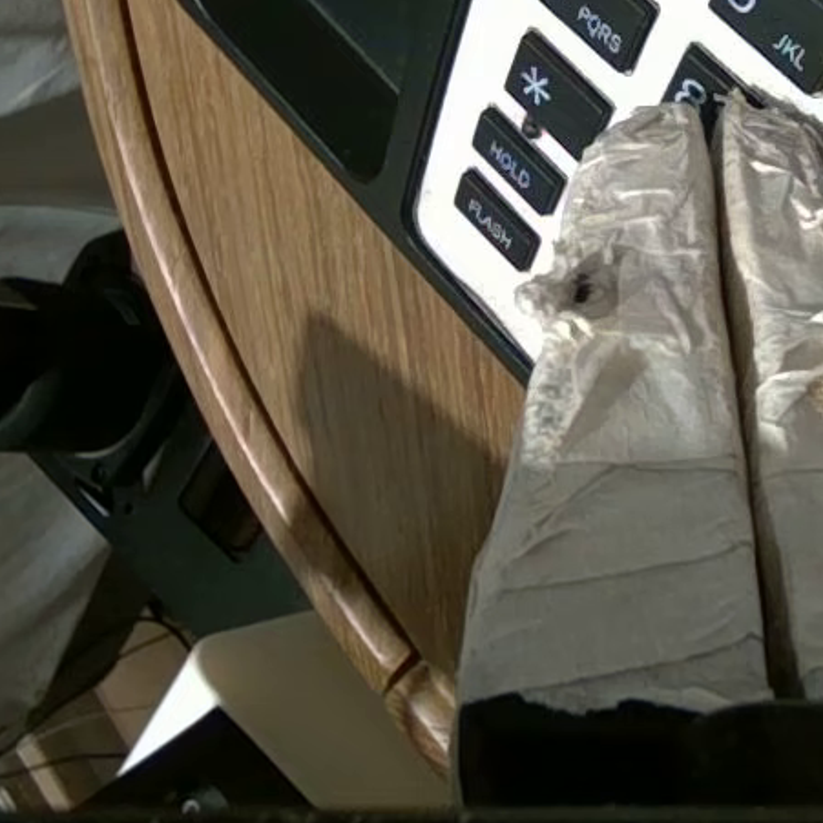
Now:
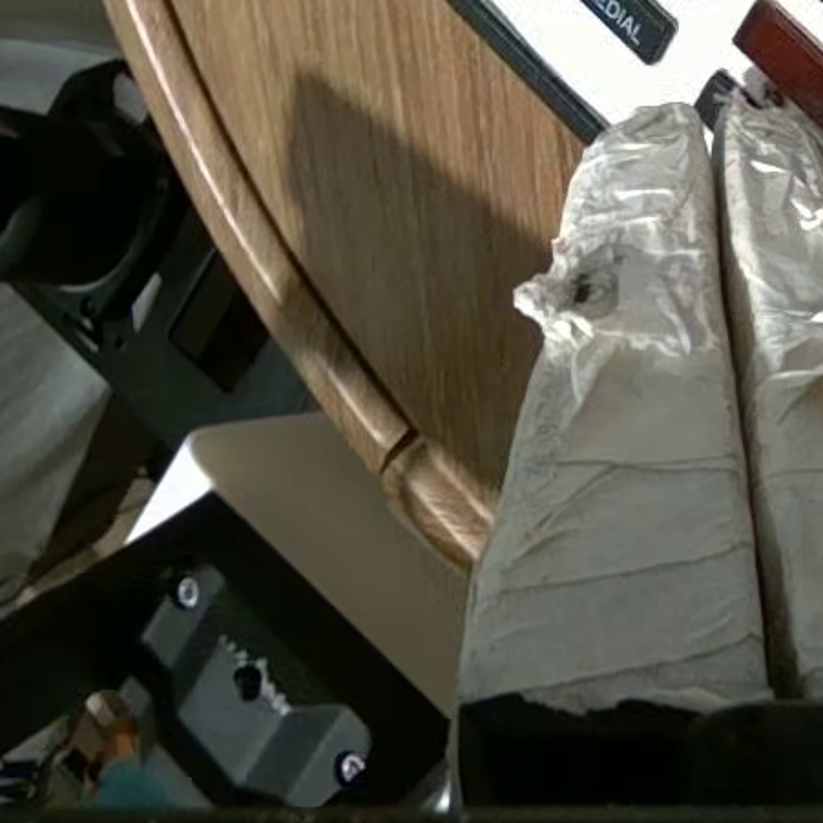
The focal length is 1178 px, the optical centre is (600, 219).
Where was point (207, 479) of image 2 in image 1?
[212, 694]
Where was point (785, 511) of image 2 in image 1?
on the gripper
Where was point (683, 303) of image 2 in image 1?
on the gripper
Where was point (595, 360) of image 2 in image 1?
on the gripper
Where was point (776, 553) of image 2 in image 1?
on the gripper
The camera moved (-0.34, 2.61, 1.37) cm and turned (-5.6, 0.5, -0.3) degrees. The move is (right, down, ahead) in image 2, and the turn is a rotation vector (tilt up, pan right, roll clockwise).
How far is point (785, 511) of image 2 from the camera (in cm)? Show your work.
Match in image 1: it moves with the camera, so can't triangulate
Depth ≈ 8.1 cm
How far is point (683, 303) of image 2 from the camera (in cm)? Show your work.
Match in image 1: it moves with the camera, so can't triangulate
Depth ≈ 9.7 cm
